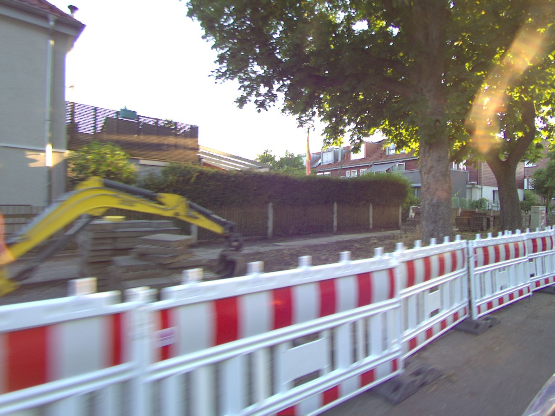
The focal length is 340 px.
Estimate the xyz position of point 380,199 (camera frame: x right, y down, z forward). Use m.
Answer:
(4.60, -0.35, 15.21)

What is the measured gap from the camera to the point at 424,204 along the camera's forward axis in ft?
28.5

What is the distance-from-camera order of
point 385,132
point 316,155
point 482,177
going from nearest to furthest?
point 385,132 → point 482,177 → point 316,155

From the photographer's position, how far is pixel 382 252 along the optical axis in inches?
311

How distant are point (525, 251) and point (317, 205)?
7779 millimetres

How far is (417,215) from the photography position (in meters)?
10.5

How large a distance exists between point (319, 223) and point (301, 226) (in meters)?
0.92

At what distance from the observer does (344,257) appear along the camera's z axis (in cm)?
747

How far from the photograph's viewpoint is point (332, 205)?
43.8 feet

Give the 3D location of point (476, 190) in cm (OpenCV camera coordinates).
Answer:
(1642, -138, 2779)

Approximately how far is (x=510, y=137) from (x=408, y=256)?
342 inches

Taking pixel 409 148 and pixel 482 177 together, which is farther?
pixel 482 177

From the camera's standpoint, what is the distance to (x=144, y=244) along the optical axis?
4.21 meters

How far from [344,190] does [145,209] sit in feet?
33.6

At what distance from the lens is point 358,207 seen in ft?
47.0

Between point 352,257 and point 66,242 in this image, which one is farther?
point 352,257

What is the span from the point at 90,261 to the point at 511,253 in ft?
20.3

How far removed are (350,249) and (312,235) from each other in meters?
3.94

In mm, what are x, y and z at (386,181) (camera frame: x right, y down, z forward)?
(4925, -1146, 15300)

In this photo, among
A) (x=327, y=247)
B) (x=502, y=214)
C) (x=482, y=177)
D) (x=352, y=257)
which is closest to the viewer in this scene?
(x=352, y=257)

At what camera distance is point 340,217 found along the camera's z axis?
13.7 m

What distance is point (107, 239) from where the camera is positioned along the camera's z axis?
15.9 feet
